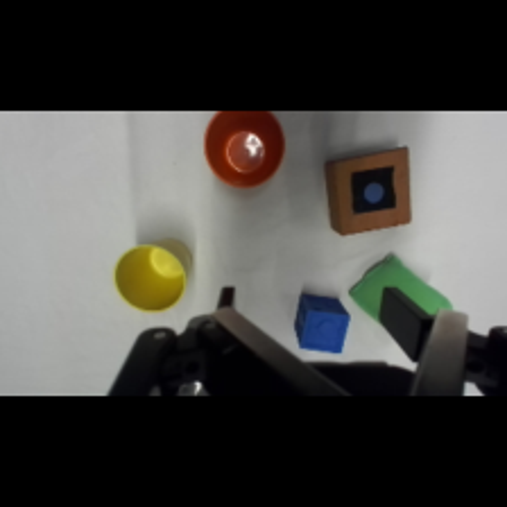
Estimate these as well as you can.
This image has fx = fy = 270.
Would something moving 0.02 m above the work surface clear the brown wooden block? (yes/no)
No
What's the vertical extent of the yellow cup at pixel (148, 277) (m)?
0.075
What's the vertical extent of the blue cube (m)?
0.051
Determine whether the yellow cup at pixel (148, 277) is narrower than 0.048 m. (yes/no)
No
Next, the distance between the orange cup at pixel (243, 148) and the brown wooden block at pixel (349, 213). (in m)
0.154
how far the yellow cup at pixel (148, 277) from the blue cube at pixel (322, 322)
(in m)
0.236
